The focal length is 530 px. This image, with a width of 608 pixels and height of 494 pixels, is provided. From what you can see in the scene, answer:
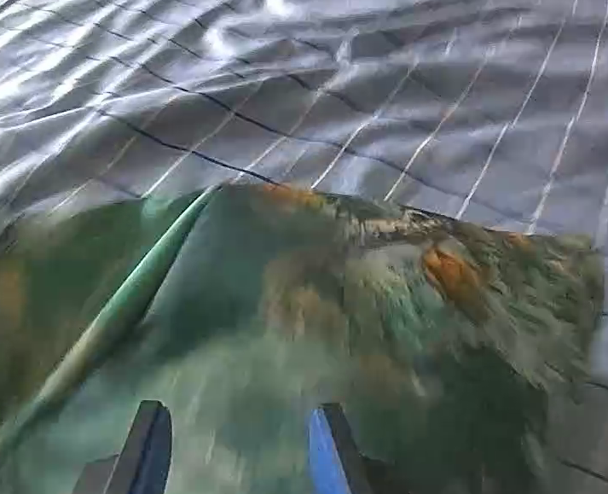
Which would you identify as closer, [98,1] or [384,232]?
[384,232]

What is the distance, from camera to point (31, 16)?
2.087 ft

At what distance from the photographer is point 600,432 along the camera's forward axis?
0.234 m

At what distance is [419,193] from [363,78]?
0.135 m

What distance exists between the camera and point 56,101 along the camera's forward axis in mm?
477

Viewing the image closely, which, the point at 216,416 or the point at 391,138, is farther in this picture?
the point at 391,138

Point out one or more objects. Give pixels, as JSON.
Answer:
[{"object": "garment", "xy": [251, 301]}]

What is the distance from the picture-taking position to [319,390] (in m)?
0.168

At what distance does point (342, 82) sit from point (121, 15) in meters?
0.360

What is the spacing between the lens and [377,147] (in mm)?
391

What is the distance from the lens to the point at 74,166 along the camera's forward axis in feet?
1.249

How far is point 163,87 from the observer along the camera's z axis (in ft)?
1.551

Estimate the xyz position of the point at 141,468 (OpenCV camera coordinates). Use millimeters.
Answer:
(-29, 40, 86)

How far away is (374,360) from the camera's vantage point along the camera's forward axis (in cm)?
17.8

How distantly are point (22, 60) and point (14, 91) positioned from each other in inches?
3.29

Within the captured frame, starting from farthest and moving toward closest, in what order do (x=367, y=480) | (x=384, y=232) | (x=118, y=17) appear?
(x=118, y=17)
(x=384, y=232)
(x=367, y=480)

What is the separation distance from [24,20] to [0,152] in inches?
14.33

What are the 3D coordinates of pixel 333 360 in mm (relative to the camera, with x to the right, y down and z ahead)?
(11, 38, 176)
